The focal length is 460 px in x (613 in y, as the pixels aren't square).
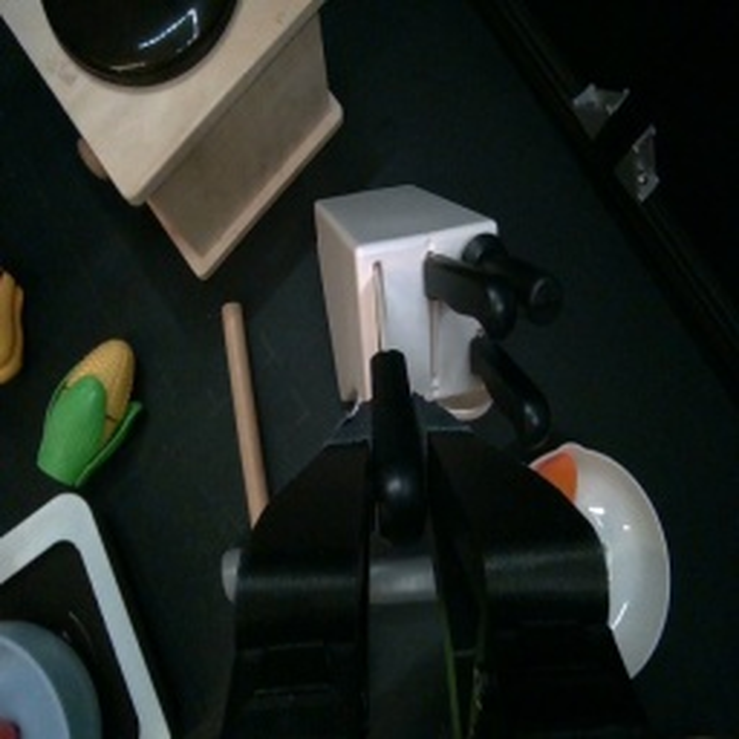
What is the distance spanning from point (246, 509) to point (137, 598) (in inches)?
3.56

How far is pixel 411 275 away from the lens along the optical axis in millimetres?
207

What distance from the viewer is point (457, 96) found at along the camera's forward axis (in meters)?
0.364

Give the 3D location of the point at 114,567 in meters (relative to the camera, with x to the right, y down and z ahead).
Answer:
(-0.171, 0.100, 0.298)

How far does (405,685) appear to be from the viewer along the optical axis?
1.014ft

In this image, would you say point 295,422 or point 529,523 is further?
point 295,422

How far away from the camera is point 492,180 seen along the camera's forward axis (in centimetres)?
35.5

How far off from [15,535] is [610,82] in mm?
467

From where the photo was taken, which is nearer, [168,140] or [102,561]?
[168,140]

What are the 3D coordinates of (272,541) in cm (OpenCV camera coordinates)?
(-1.7, 2.3, 7.8)

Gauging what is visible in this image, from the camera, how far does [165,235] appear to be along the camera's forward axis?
355 mm

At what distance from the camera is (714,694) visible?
305 mm

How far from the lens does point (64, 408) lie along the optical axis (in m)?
0.300

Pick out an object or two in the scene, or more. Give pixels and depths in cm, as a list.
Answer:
- small cream wooden knife block (402, 267): 20.5 cm
- plain wooden rod (241, 405): 31.8 cm

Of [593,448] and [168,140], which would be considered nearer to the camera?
[168,140]

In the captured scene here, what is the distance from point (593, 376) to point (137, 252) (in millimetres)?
356

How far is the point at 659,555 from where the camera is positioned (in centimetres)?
29.5

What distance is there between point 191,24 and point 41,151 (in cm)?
21.5
